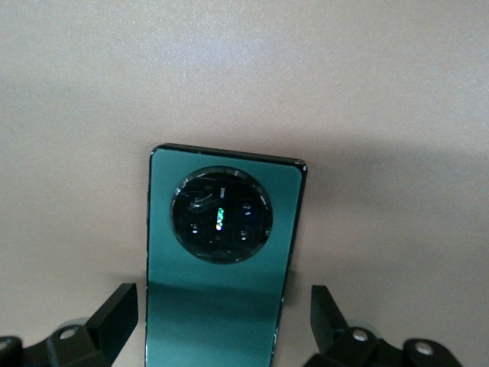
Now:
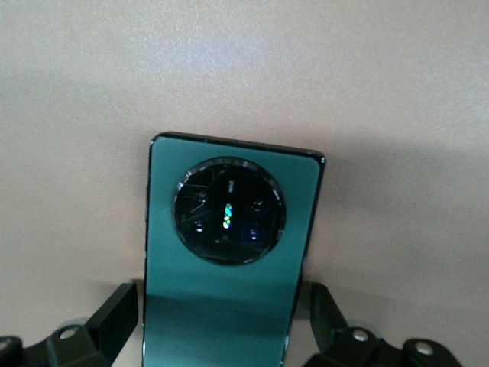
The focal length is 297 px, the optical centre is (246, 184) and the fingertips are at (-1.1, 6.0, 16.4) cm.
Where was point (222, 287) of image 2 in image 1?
[216, 282]
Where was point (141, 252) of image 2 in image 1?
[144, 251]
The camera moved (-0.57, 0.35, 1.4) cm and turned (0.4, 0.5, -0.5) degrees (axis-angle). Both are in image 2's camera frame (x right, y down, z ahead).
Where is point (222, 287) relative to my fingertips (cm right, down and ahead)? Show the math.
Same point in image 1: (216, 282)
Lens distortion: small, but the shift is too small to rely on once the turn is undone
Estimated depth ≈ 13.2 cm
Right of the camera = (x − centre x) × depth / focal length = (222 − 246) × 13.2 / 297 = -1.1 cm
Down from the camera = (y − centre y) × depth / focal length = (287 − 184) × 13.2 / 297 = 4.6 cm
Offset = (right, down, depth) − fingertips = (-1.1, 4.6, 13.2) − (-1.1, 6.0, 16.4) = (0.0, -1.4, -3.2) cm
Between the fingers? maybe
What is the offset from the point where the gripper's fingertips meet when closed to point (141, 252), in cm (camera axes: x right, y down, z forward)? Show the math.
Same point in image 1: (144, 251)
Lens distortion: small
Without the rotation = (144, 251) rotated by (-0.4, -0.5, 0.5) degrees = (140, 252)
Shift in x = 140 − 141 = -1 px, too small to triangulate
Estimated depth ≈ 14.4 cm
Right of the camera = (x − centre x) × depth / focal length = (141 − 246) × 14.4 / 297 = -5.1 cm
Down from the camera = (y − centre y) × depth / focal length = (252 − 184) × 14.4 / 297 = 3.3 cm
Offset = (right, down, depth) − fingertips = (-5.1, 3.3, 14.4) − (-1.1, 6.0, 16.4) = (-4.0, -2.7, -2.0) cm
Between the fingers? no
